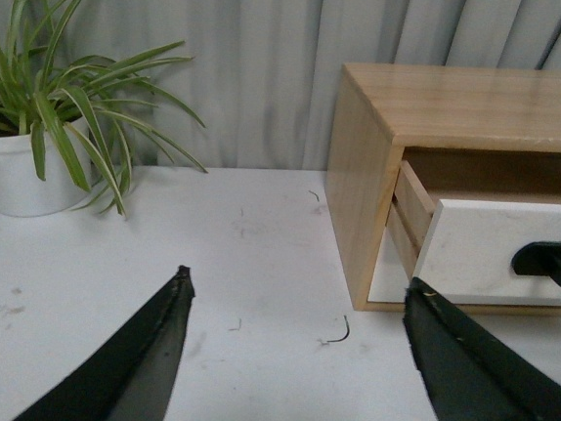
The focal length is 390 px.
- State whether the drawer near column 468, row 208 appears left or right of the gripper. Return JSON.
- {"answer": "right"}
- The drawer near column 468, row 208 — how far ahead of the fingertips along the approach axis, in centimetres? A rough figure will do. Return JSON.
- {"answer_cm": 13}
